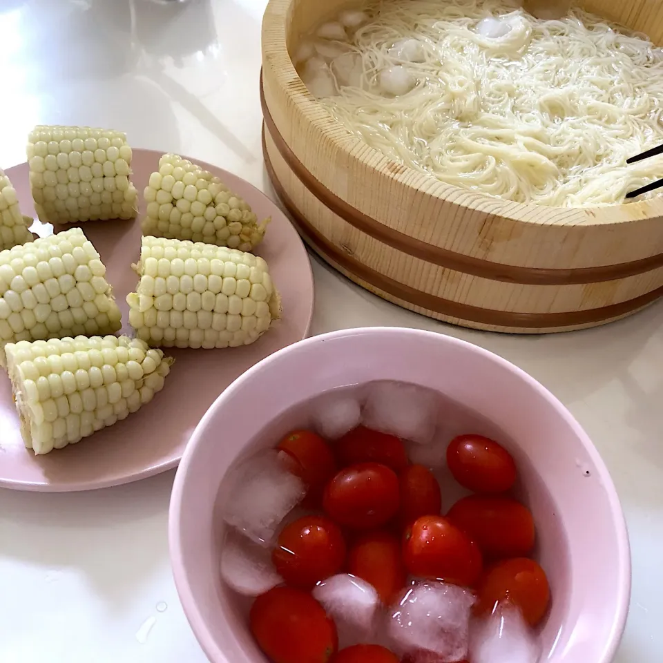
the ice cube at (x=261, y=495) width, estimated (mm): 32
estimated width of the cherry tomato at (x=495, y=525) (mm): 22
the cherry tomato at (x=495, y=525) overall length (mm): 31
the corn on the cob at (x=81, y=385) estimated length (mm): 64
gripper opening for the corn on the cob at (x=81, y=385) (mm): 39
